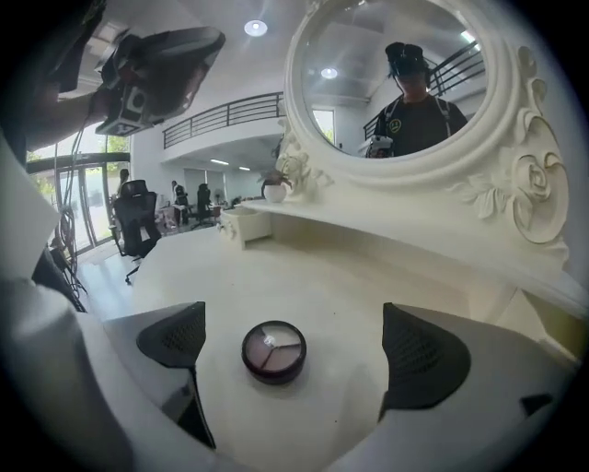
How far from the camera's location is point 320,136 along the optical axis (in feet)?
1.00

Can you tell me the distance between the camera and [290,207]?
0.29m

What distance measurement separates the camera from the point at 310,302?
15.2 cm

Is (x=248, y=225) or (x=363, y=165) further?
(x=248, y=225)

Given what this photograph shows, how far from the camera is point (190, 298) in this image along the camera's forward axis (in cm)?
14.9

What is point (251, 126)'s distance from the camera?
316.8 centimetres

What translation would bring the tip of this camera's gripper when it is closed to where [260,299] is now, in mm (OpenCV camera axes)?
(-32, 24, 52)

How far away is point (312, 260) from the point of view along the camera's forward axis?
0.25m

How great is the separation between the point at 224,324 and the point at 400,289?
0.22 meters

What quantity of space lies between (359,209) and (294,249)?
0.16m

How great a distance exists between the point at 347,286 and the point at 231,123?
188.08 inches

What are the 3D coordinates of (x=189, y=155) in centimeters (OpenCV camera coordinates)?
(-341.5, -262.6, 356.1)

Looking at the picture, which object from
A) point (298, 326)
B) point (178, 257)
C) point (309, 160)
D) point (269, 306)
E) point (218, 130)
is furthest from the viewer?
point (218, 130)

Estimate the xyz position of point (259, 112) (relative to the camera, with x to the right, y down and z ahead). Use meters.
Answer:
(-0.939, -3.366, 3.041)

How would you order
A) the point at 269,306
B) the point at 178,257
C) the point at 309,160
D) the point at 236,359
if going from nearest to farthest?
the point at 236,359 < the point at 269,306 < the point at 178,257 < the point at 309,160

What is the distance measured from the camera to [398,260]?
0.678ft

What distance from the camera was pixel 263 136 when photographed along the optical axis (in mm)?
3255

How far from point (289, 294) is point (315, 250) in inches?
5.51

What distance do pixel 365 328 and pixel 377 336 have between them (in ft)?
0.05

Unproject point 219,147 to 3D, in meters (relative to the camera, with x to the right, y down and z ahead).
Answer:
(-2.218, -2.657, 3.489)

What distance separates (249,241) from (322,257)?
7.49 inches

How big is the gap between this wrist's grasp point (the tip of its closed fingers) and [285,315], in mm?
43

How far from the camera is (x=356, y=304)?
0.473ft

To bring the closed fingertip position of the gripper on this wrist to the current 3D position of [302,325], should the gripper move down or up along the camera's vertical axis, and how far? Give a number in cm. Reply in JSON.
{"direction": "down", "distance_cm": 3.6}

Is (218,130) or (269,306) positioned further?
(218,130)

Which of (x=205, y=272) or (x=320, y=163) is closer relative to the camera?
(x=205, y=272)

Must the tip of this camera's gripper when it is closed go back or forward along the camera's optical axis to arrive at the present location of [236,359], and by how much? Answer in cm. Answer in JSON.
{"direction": "back", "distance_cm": 2.1}
